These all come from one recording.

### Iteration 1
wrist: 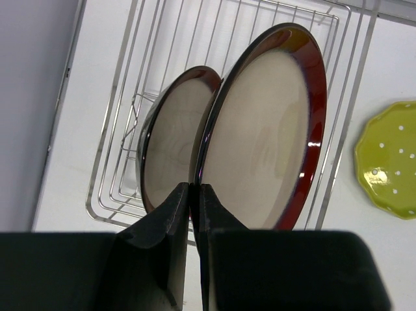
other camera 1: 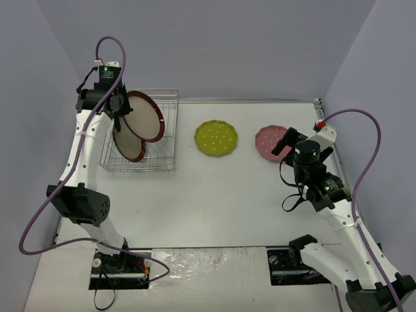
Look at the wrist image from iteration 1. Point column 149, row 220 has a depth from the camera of 8.9 cm.

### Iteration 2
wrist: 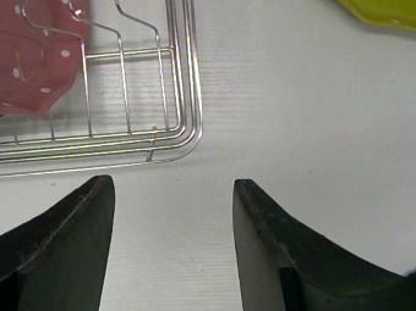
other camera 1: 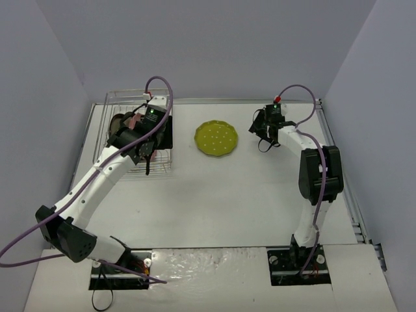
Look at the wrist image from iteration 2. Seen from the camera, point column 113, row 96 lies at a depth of 38.9 cm.
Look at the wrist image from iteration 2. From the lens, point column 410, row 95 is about 39.9 cm away.
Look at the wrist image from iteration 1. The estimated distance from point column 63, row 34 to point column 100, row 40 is 6.3 cm.
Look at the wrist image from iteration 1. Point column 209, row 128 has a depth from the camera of 13.4 cm.
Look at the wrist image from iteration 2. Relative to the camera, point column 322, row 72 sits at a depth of 39.6 cm.
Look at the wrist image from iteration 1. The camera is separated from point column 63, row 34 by 43.2 cm.
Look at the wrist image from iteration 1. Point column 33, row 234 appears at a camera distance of 3.4 cm.
